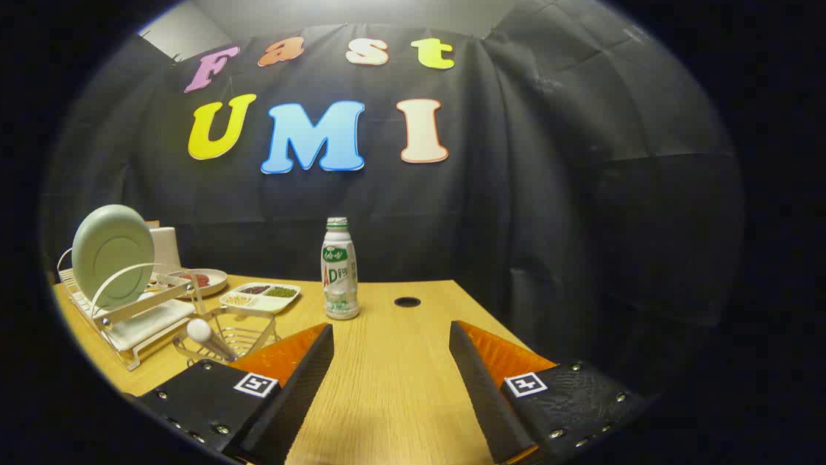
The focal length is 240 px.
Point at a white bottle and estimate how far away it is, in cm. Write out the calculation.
Position in the image: (340, 270)
Endpoints: (321, 269), (356, 267)
Size in pixels = sqrt((356 - 321)^2 + (269 - 267)^2) = 35 px
Physical size ≈ 5.9 cm
Depth = focal length * physical size / size in pixels = 240 * 5.9 / 35 = 40.5 cm
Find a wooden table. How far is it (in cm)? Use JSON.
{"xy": [392, 399], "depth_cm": 15.6}
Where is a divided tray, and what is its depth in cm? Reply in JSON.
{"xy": [263, 298], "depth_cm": 39.3}
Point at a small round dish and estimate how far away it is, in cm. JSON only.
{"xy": [203, 280], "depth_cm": 43.8}
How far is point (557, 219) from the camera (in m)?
0.56
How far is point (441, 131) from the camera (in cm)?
78.6
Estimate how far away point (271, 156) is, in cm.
69.5
